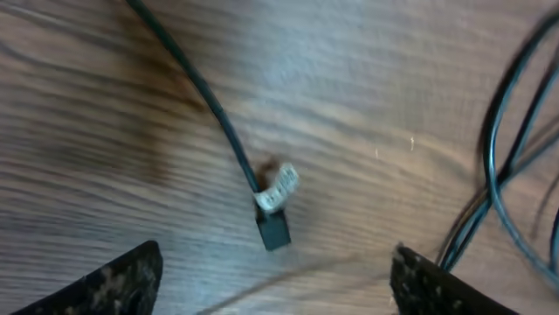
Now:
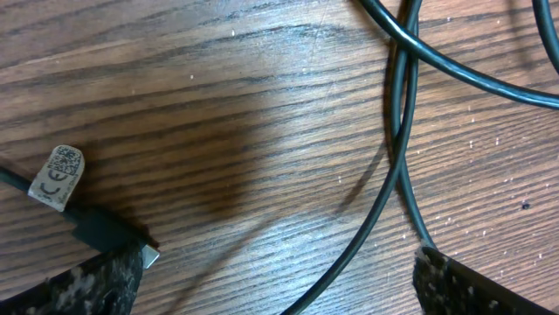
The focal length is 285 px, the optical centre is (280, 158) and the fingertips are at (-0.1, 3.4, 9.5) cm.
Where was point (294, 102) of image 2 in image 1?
[414, 196]
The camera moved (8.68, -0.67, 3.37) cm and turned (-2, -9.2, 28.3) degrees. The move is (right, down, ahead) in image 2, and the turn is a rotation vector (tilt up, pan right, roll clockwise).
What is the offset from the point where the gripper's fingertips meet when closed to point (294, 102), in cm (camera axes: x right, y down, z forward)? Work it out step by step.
In image 1: (414, 196)
Lens distortion: small
Corrected for the turn = (414, 196) rotated by (2, 9.2, -28.3) degrees = (473, 103)
Disparity in x = 473 - 294 = 179 px
Pixels from centre = 473 - 280 = 193 px
Depth = (focal length * move right - pixels from centre * move ahead) / disparity = (285 * 8.68 - 193 * 3.37) / 179 = (2473.8 - 650.41) / 179 = 1823.39 / 179 = 10.2 cm
Right of the camera = (x - centre x) * depth / focal length = (294 - 280) * 10.2 / 285 = 0.5 cm
Down from the camera = (y - centre y) * depth / focal length = (102 - 158) * 10.2 / 285 = -2.0 cm
Offset = (right, down, depth) - fingertips = (0.5, -2.0, 10.2) - (-0.1, 3.4, 9.5) = (0.6, -5.4, 0.7) cm
Between the fingers? no
